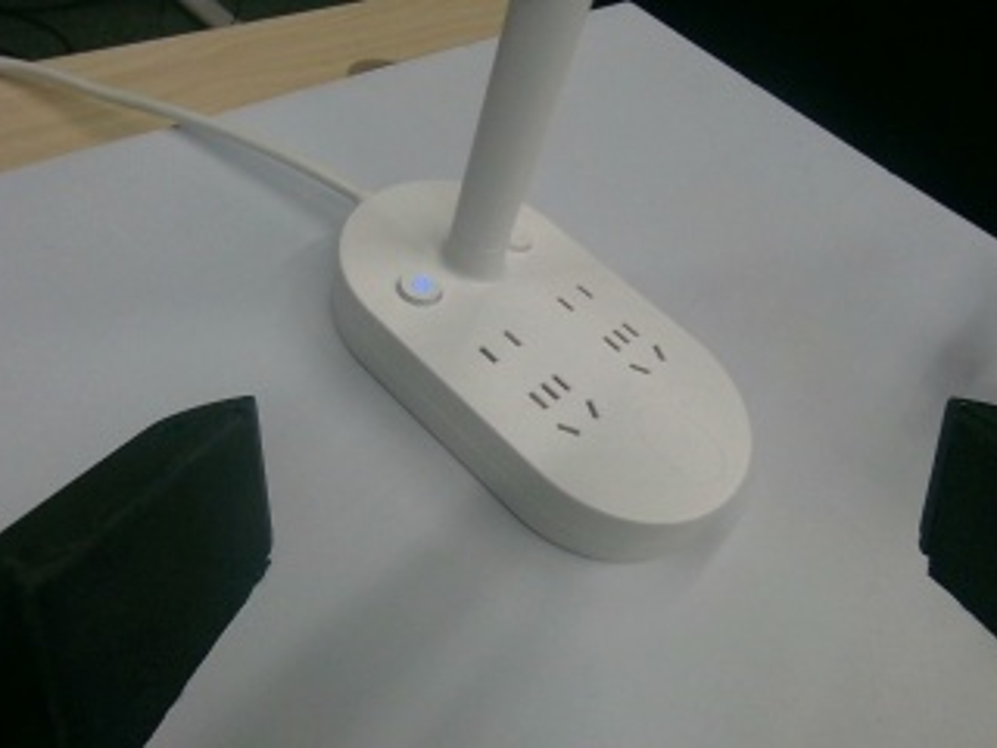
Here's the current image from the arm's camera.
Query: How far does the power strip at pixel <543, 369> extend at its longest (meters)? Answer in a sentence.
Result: The estimated length of the power strip at pixel <543, 369> is 0.174 meters.
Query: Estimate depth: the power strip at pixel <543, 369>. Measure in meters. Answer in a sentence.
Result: The camera sees the power strip at pixel <543, 369> at a depth of 0.239 meters.
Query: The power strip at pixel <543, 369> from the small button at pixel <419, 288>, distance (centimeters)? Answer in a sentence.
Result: Measured point to point, the power strip at pixel <543, 369> and the small button at pixel <419, 288> are 5.3 centimeters apart.
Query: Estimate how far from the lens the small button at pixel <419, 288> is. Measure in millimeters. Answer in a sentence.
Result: The camera is separated from the small button at pixel <419, 288> by 243 millimeters.
